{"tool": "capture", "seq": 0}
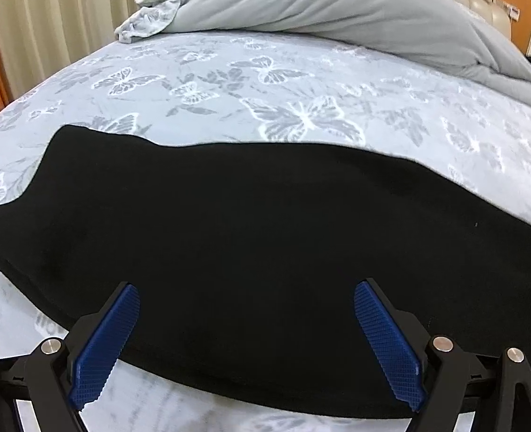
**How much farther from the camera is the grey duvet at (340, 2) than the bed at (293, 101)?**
around 18.7 cm

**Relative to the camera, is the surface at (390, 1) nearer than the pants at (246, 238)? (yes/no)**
no

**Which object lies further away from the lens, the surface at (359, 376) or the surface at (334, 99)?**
the surface at (334, 99)

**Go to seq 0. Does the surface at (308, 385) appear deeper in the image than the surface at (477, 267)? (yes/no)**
no

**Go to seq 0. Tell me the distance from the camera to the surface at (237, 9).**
around 59.0 cm

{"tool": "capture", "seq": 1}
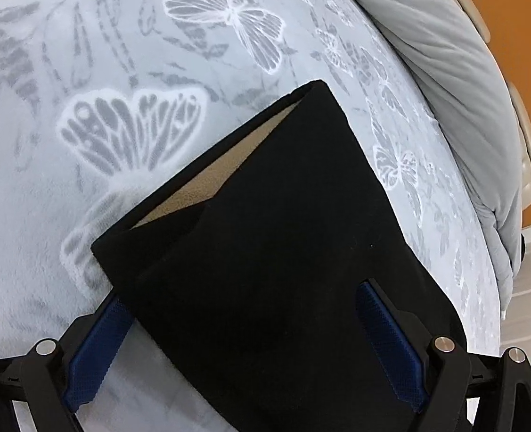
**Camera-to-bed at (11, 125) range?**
around 7.7 cm

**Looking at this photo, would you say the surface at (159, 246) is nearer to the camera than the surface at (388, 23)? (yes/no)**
yes

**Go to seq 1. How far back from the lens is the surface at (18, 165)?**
around 7.8 cm

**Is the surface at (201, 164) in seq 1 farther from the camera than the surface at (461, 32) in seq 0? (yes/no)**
no

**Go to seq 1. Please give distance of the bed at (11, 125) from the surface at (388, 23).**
around 74.4 cm

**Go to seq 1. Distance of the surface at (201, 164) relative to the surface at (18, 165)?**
around 7.9 cm

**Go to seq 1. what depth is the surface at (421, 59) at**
around 56.7 cm

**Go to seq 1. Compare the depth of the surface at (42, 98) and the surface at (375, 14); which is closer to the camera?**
the surface at (42, 98)

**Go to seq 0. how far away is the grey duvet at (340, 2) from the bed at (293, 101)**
around 44.0 cm

